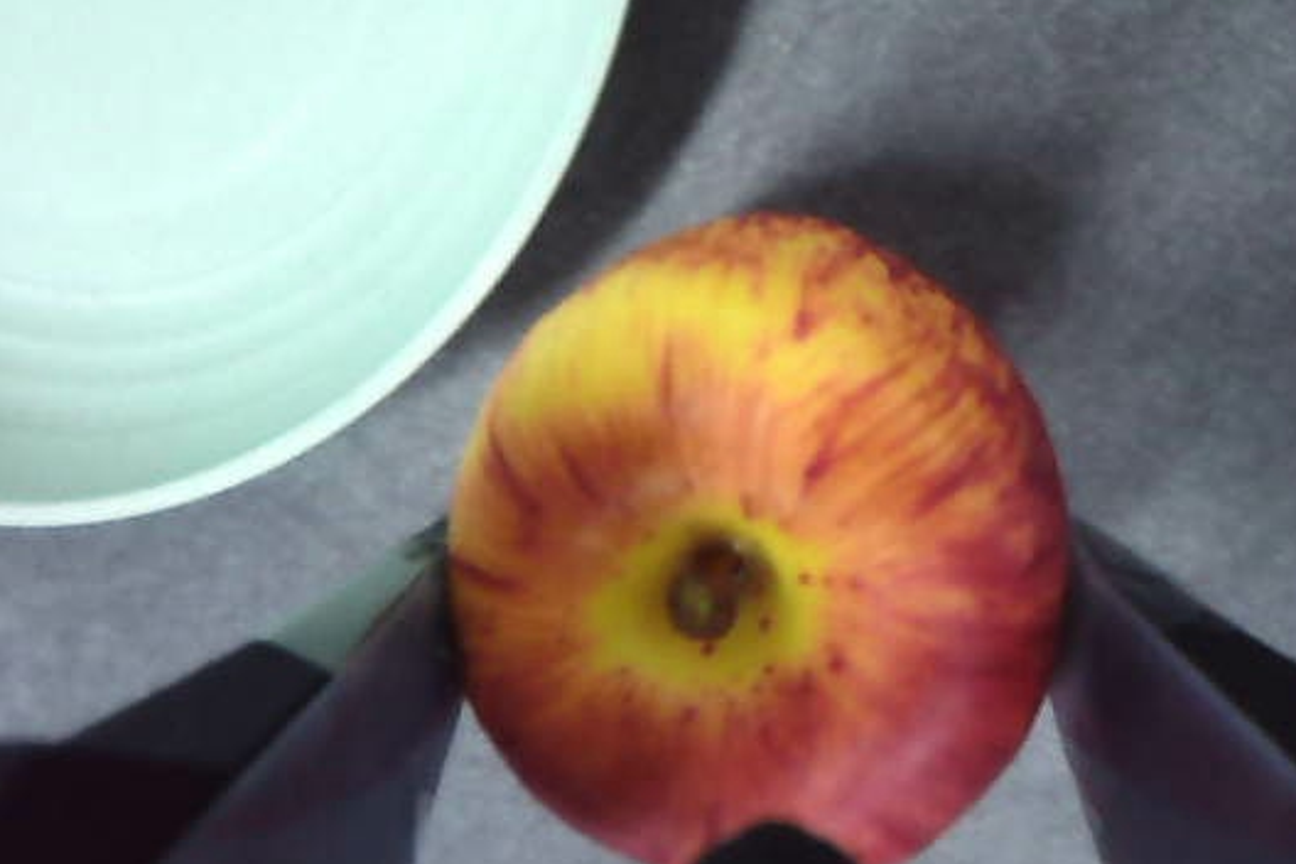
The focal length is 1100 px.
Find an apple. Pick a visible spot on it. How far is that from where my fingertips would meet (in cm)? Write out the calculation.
Where the fingertips would meet: pixel (757, 539), depth ≈ 13.4 cm
Apple: pixel (757, 511), depth ≈ 10.4 cm
Ahead = object depth - fingertip depth = 10.4 - 13.4 = -3.0 cm
Right of the fingertips ≈ 0.0 cm
Down from the fingertips ≈ -0.8 cm
Total distance = √(ahead² + right² + down²) = √((-3.0)² + 0.0² + (-0.8)²) = 3.1 cm
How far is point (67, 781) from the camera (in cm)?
6.6
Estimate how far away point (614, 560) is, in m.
0.107
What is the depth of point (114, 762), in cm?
7.3
